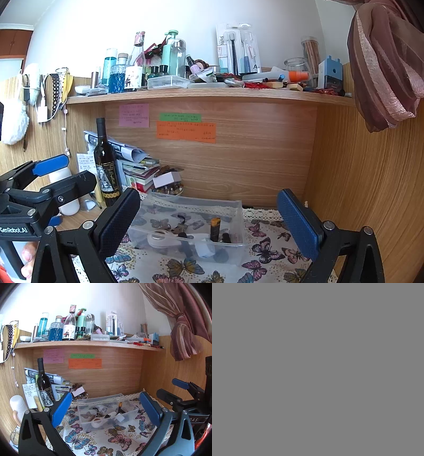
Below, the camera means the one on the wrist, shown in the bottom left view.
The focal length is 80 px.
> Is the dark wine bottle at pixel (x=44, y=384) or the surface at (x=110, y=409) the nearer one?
The dark wine bottle at pixel (x=44, y=384)
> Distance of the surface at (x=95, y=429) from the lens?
0.266 meters
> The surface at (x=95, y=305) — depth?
0.426 meters
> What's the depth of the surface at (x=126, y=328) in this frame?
0.517 meters
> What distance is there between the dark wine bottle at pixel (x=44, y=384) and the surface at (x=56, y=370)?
0.189 meters
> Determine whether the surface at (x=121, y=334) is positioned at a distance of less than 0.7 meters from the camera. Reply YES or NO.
YES
